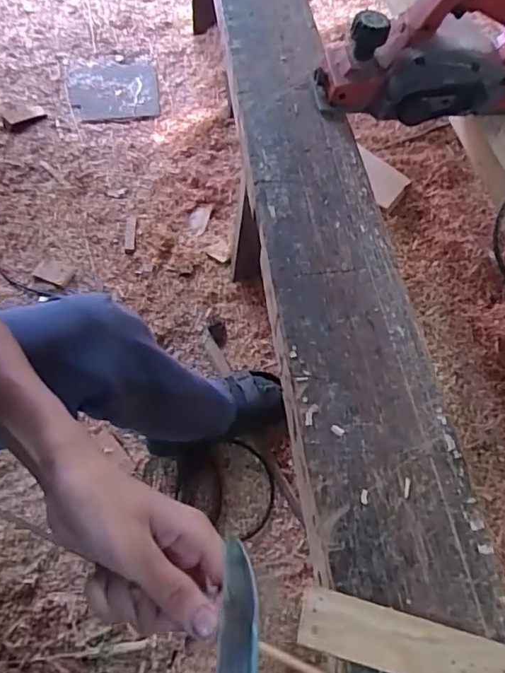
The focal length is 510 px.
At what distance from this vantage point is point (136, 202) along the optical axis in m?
1.21

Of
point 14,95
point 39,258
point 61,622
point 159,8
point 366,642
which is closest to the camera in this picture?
point 366,642

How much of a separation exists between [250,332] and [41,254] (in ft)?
1.65

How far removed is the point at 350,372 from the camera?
17.54 inches

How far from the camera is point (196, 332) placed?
3.451 ft

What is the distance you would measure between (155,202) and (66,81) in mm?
536

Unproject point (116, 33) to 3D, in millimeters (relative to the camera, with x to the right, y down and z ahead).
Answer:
(-420, -937, 1521)

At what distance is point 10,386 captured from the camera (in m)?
0.36

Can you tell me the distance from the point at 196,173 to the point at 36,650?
99.4 cm

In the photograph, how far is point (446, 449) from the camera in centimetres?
42.0

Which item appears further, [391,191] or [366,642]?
[391,191]

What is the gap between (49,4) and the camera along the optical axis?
1.55 metres

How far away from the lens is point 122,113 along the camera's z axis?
1.36 metres

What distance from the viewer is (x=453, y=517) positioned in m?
0.40

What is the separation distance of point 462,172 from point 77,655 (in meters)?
1.14

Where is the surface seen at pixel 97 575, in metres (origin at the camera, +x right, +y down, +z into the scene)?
(-0.091, 0.139, 0.309)

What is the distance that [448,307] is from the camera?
2.993 ft

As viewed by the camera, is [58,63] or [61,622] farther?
[58,63]

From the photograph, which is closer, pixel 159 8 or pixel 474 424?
pixel 474 424

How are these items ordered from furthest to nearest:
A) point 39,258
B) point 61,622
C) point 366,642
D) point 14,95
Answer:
1. point 14,95
2. point 39,258
3. point 61,622
4. point 366,642

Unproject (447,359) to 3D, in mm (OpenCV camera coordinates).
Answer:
(336, 38, 884)

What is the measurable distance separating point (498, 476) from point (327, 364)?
542mm

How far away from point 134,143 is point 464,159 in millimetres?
816
